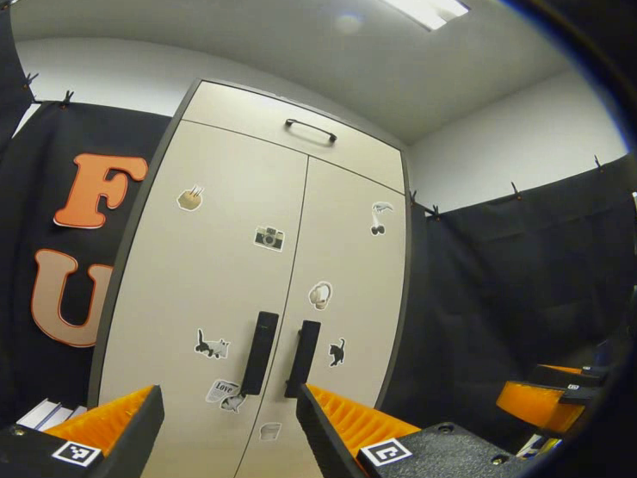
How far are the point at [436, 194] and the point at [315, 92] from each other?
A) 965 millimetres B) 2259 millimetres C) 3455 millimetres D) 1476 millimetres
D
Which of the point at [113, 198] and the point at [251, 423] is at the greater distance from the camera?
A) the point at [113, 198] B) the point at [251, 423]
A
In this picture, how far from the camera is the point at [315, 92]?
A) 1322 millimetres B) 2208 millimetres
B
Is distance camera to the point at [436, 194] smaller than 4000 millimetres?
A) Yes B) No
A
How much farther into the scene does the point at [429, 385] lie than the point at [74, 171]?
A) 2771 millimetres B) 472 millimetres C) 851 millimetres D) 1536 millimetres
B
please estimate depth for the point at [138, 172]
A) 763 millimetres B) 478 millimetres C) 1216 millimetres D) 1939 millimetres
A
